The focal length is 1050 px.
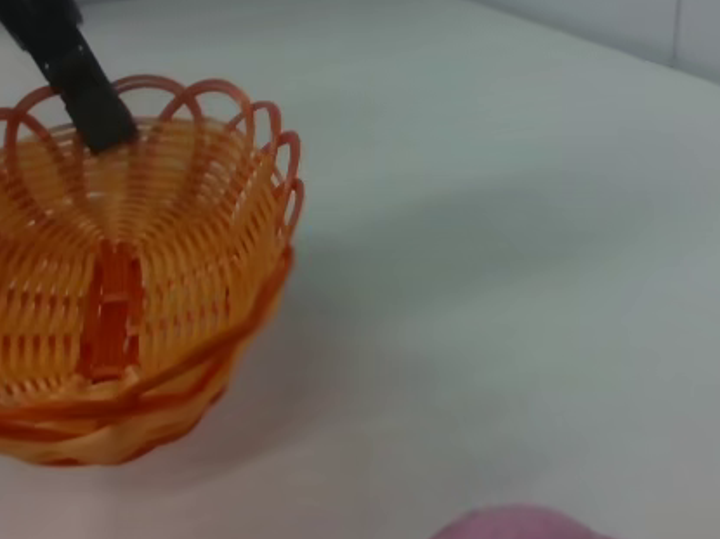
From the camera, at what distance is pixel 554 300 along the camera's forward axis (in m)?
0.41

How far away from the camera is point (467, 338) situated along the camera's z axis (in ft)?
1.27

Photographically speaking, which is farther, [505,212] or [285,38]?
[285,38]

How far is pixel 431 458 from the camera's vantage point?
32.8 centimetres

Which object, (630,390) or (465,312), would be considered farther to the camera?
(465,312)

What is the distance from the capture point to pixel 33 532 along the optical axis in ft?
1.02

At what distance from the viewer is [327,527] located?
0.30 meters

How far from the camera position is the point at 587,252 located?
43.8 cm

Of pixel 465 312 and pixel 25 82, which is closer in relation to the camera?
pixel 465 312

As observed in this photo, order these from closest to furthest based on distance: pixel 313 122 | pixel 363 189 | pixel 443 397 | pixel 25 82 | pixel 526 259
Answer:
pixel 443 397, pixel 526 259, pixel 363 189, pixel 313 122, pixel 25 82

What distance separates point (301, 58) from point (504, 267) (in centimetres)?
31.3

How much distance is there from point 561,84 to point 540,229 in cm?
19.0

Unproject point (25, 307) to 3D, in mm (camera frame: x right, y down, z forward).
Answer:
(-115, 13, 362)

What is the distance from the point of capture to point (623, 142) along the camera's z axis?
1.754 feet

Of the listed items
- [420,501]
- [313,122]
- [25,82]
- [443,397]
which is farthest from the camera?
[25,82]

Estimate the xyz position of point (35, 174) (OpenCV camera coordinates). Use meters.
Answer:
(-0.121, -0.036, 0.393)

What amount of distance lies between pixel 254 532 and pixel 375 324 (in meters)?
0.11

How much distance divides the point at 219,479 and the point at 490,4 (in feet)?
1.77

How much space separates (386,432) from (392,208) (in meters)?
0.17

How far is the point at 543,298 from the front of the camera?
40.8cm

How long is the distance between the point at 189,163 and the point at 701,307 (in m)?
0.20

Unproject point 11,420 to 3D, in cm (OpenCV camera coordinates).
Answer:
(-8.9, 3.9, 27.0)

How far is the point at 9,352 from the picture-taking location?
1.139ft
